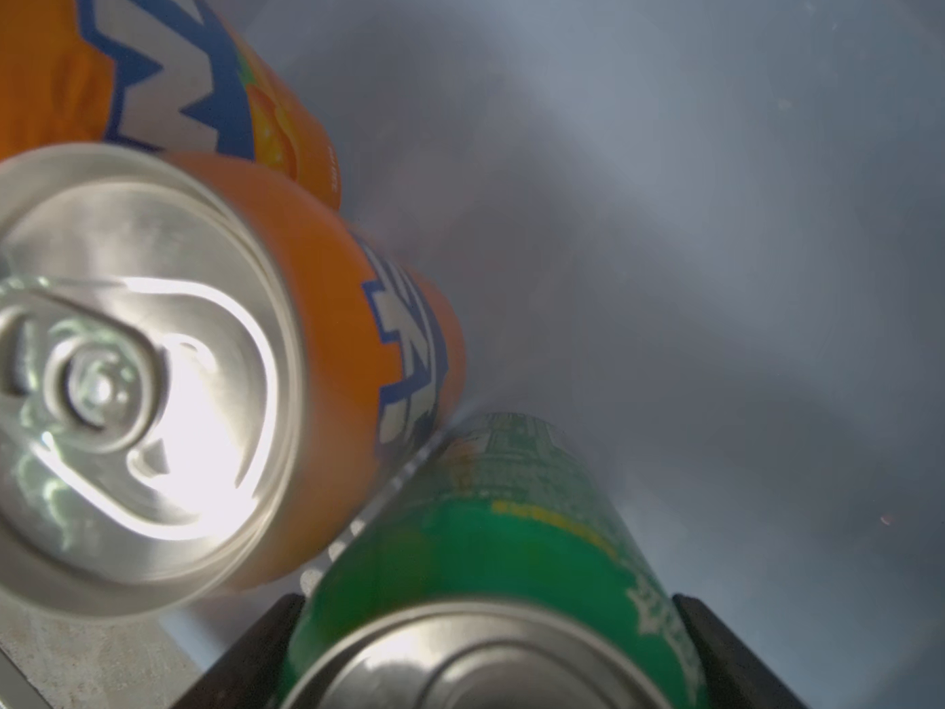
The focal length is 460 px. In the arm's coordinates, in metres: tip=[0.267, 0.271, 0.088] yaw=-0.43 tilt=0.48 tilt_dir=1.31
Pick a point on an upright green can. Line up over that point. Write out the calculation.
Upright green can: at (489, 538)
Where the gripper would land: (506, 504)
Offset right in the picture ≈ 0.002 m
Offset up in the picture ≈ 0.027 m, ignoring height (the point only appears below the landing spot because of the viewpoint)
Picture right, in the arm's axes = (cos(yaw), sin(yaw)) = (cos(-0.43), sin(-0.43)) = (0.909, -0.417)
Picture up, in the arm's axes = (-sin(yaw), cos(yaw)) = (0.417, 0.909)
Move = offset right × picture right + offset up × picture up = 0.002 × (0.909, -0.417) + 0.027 × (0.417, 0.909) = (0.013, 0.024) m
Target = tip + move = (0.267, 0.271) + (0.013, 0.024) = (0.280, 0.295) m
Length of the move = √(0.013² + 0.024²) = 0.027 m
Lined up to begin with (within 0.02 m)? 0.027 ≥ 0.02, so no
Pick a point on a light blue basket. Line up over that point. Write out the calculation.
Light blue basket: at (806, 242)
Where the gripper would land: (506, 504)
Offset right in the picture ≈ 0.100 m
Offset up in the picture ≈ 0.087 m
Picture right, in the arm's axes = (cos(yaw), sin(yaw)) = (cos(-0.43), sin(-0.43)) = (0.909, -0.417)
Picture up, in the arm's axes = (-sin(yaw), cos(yaw)) = (0.417, 0.909)
Move = offset right × picture right + offset up × picture up = 0.100 × (0.909, -0.417) + 0.087 × (0.417, 0.909) = (0.127, 0.037) m
Target = tip + move = (0.267, 0.271) + (0.127, 0.037) = (0.394, 0.308) m
Length of the move = √(0.127² + 0.037²) = 0.132 m
Lined up to begin with (within 0.02 m)? 0.132 ≥ 0.02, so no
